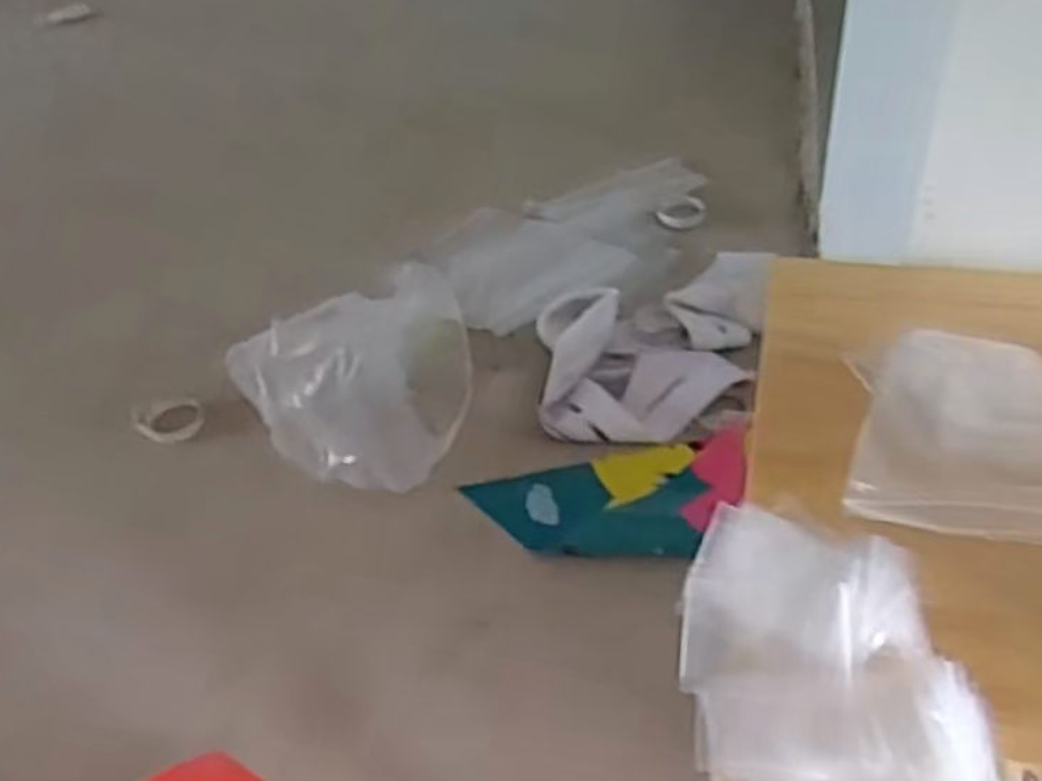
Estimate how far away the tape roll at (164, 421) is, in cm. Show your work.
Edges: (132, 425), (205, 416)
Real size ≈ 11.1 cm
Size in the image = sqrt((205 - 132)^2 + (425 - 416)^2) = 74 px
Focal length ≈ 1030 px
Distance from the camera = focal length * real size / size in the image = 1030 * 11.1 / 74 = 154.5 cm
